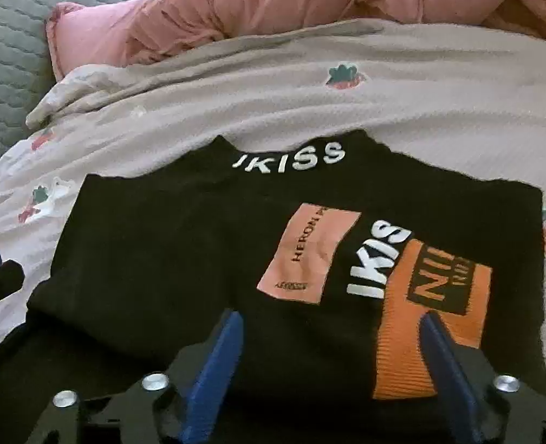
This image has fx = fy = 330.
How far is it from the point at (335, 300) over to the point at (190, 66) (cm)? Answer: around 46.9 cm
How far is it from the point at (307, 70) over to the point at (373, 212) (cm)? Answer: around 25.3 cm
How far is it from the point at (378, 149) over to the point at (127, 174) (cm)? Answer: around 25.9 cm
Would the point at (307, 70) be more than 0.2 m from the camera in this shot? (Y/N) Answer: Y
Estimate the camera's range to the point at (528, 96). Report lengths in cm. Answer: around 25.4 cm
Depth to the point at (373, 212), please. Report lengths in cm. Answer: around 20.4 cm
